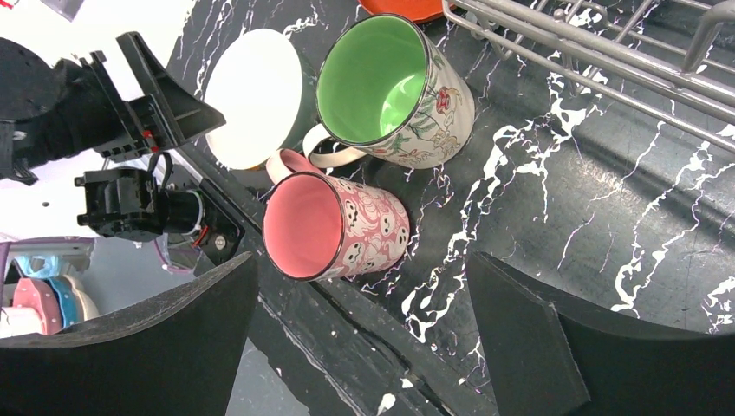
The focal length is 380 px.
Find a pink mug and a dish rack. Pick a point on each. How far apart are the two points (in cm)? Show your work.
Pink mug: at (335, 221), depth ≈ 28.5 cm
Dish rack: at (672, 80), depth ≈ 15.3 cm
Difference across the image ≈ 16.2 cm
Depth difference = 28.5 − 15.3 = 13.2 cm
Total distance = √(difference across the image² + depth difference²) = √(16.2² + 13.2²) = 20.9 cm
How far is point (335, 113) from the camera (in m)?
0.314
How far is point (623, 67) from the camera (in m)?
0.172
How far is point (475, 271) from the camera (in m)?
0.139
